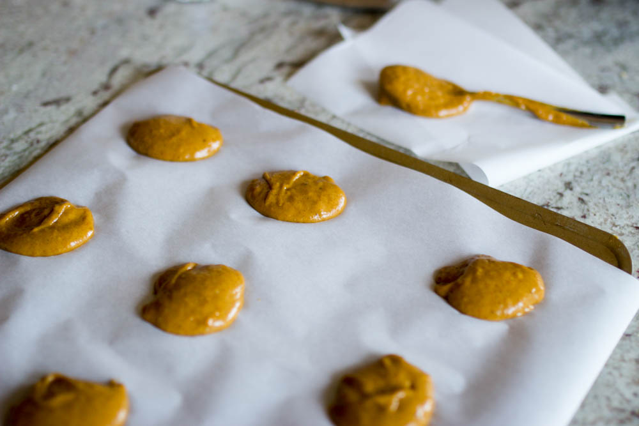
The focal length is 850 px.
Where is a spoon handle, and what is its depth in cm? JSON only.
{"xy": [554, 112], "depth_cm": 55.1}
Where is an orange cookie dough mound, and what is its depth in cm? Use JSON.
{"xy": [489, 288], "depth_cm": 43.2}
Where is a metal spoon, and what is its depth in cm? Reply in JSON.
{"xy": [459, 99], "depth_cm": 56.0}
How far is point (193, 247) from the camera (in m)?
0.459
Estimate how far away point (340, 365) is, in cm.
41.1
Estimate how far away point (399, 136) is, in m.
0.541
